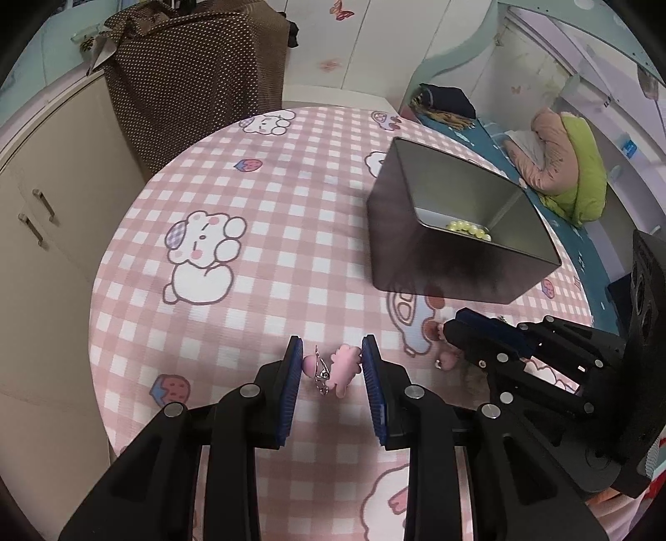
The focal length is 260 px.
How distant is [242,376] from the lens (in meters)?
0.13

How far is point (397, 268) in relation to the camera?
156 millimetres

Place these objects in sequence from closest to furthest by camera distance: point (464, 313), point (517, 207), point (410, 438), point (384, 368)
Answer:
point (410, 438) < point (384, 368) < point (464, 313) < point (517, 207)

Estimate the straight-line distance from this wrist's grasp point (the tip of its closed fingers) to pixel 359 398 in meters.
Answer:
0.04

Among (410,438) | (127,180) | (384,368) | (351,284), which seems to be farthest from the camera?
(127,180)

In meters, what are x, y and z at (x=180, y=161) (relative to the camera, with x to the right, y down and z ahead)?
(-0.157, -0.120, 0.209)

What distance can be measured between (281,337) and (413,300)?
0.10m

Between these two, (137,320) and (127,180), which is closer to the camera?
(137,320)

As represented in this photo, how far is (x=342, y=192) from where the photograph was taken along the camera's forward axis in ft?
0.73

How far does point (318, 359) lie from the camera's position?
12.7 centimetres

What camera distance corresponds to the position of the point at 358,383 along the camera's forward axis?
0.472 ft

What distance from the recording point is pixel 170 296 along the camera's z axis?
0.14m

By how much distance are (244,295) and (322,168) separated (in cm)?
15.1

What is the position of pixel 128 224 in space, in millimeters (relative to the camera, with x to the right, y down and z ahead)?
(-174, -46, 162)

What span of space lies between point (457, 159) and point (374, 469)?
0.757 feet

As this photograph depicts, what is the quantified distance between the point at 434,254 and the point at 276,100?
1051 millimetres

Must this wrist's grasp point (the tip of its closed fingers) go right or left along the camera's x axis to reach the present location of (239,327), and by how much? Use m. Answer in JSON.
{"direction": "left", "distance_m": 0.057}

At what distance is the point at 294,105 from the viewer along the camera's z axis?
3.308ft

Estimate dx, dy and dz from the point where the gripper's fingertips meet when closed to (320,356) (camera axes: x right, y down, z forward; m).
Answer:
(-0.008, 0.011, 0.018)

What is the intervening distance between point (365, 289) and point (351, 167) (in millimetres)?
141

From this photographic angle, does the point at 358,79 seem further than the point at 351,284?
Yes

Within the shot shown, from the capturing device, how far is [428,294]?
183mm

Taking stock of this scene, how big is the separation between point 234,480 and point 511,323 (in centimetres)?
23.5

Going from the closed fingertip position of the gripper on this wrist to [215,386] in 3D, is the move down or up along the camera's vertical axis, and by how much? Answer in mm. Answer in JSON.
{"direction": "down", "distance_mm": 26}

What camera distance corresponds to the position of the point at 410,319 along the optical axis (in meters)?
0.17

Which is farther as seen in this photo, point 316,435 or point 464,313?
point 464,313

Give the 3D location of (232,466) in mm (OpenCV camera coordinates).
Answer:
(-25, 45, 46)
